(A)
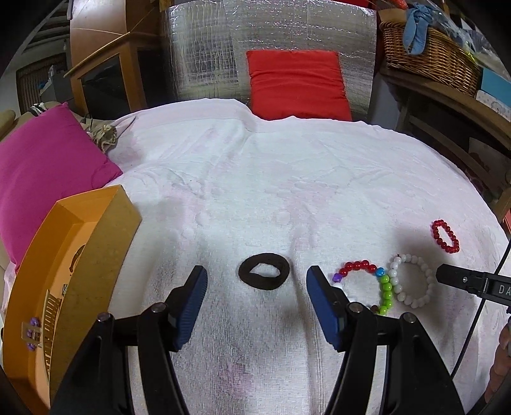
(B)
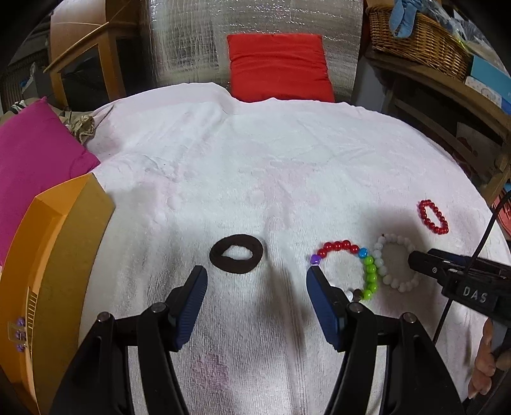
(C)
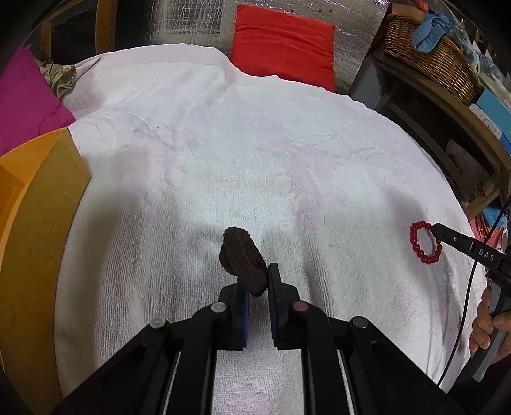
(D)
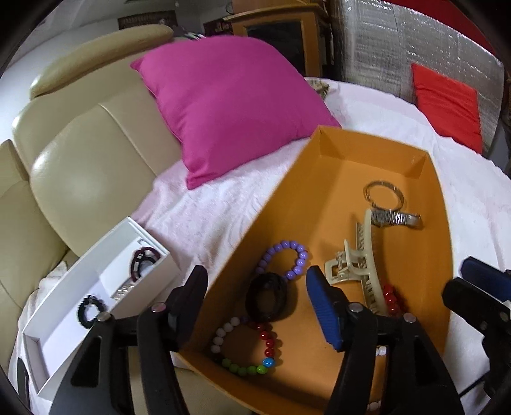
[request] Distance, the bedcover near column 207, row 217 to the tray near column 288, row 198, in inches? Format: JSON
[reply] {"estimate_in": 5}
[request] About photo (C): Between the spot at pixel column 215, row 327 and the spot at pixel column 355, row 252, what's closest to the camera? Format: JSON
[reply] {"estimate": "spot at pixel column 215, row 327"}
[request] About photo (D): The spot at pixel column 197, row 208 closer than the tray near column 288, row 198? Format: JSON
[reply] {"estimate": false}
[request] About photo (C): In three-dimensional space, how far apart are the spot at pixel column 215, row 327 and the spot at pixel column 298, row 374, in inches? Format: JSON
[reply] {"estimate_in": 3}
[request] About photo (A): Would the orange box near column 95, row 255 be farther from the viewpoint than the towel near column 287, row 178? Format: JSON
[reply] {"estimate": false}
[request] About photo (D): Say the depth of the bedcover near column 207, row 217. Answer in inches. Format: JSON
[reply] {"estimate_in": 11}
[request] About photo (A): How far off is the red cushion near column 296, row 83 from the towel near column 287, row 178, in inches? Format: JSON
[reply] {"estimate_in": 23}
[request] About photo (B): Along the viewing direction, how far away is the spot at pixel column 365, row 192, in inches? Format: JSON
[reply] {"estimate_in": 9}
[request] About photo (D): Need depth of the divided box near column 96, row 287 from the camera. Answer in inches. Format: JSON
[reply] {"estimate_in": 8}
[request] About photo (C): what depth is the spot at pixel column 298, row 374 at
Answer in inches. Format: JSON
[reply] {"estimate_in": 4}
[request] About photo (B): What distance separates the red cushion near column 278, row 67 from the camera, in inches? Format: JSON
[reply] {"estimate_in": 23}
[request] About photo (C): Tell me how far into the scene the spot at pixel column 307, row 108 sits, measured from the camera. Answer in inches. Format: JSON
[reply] {"estimate_in": 13}
